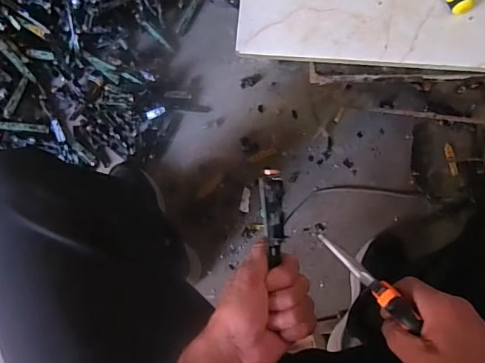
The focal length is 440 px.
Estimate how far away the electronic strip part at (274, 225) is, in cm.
38.0
